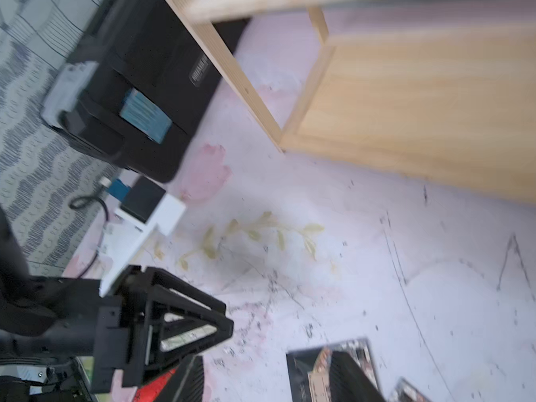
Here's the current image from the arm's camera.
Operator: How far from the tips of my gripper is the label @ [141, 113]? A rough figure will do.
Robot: I'd put it at 42 cm.
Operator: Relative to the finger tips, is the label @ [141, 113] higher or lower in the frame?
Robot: The label @ [141, 113] is higher in the frame.
